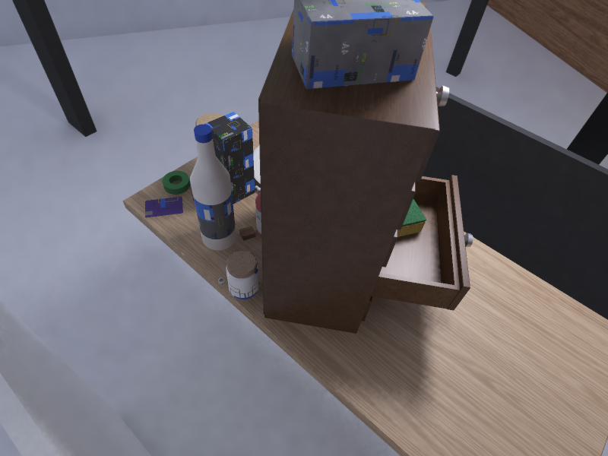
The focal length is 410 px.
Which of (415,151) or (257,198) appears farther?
(257,198)

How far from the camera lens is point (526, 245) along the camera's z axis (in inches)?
44.74

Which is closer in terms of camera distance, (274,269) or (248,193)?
(274,269)

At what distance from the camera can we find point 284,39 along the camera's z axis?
525mm

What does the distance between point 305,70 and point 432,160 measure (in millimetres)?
827

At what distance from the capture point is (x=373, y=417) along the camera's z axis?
2.355 feet

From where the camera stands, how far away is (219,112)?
275.9cm

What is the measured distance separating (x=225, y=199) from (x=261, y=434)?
43.83 inches

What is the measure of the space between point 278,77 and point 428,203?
53.0cm

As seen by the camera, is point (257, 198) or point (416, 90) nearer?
point (416, 90)

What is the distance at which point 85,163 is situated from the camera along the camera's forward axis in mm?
2376

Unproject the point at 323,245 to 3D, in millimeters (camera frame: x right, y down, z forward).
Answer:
(29, 25, 609)

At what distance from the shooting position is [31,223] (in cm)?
208.6

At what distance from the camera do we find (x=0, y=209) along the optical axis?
2131 millimetres

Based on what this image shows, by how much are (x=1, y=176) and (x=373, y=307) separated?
2.342 m

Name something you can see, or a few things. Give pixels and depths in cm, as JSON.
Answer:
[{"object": "box", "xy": [358, 41], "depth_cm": 42.8}, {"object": "jar", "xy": [242, 274], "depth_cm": 77.2}, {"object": "bottle", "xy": [212, 194], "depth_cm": 77.7}]

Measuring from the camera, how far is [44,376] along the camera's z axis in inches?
24.86

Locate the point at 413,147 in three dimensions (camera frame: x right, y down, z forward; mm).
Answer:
(120, -87, 450)
